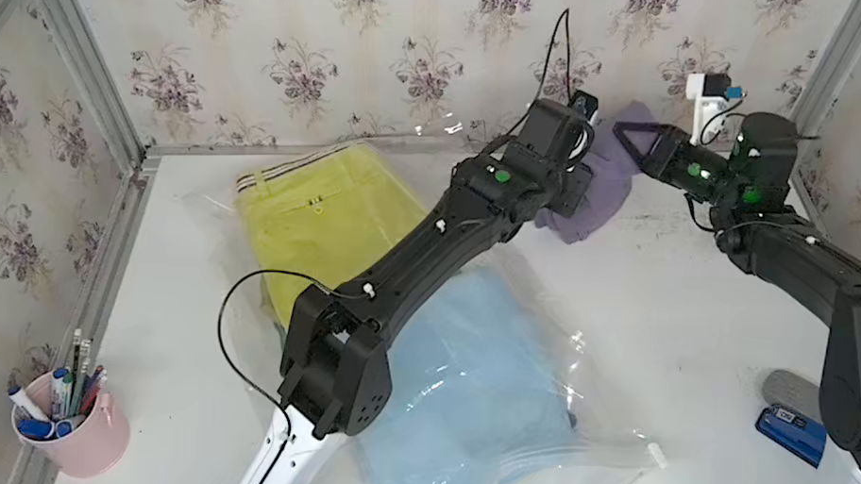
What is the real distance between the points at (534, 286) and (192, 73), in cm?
66.3
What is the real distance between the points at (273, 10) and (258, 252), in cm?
37.4
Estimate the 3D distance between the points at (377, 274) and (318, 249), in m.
0.378
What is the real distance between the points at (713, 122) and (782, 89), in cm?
49.0
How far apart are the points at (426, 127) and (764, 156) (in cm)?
60.9
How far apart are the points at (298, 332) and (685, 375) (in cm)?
58.8
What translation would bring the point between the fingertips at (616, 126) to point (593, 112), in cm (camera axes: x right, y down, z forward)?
-4.4, -0.9, -6.6
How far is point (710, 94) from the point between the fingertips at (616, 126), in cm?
12.3
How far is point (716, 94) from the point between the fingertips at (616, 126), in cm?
13.0
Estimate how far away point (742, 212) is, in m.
0.756
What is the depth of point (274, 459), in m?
0.635
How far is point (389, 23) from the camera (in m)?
1.091
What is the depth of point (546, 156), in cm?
73.9
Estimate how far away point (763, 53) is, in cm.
113.4
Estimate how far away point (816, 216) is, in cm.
120.4
